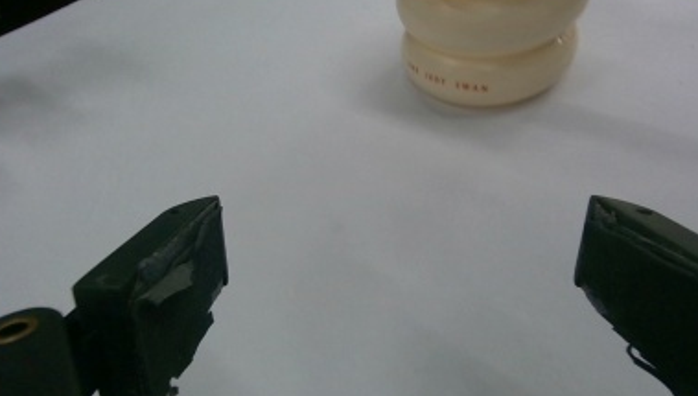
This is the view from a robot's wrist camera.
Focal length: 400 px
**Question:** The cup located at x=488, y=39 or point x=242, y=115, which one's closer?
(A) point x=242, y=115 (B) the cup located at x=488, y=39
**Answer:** B

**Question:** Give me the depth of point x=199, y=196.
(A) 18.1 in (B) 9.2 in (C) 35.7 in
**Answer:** B

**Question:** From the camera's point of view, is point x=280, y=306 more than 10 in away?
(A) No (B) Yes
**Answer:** A

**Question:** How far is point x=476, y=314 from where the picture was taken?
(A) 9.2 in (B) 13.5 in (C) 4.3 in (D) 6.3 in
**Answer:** D

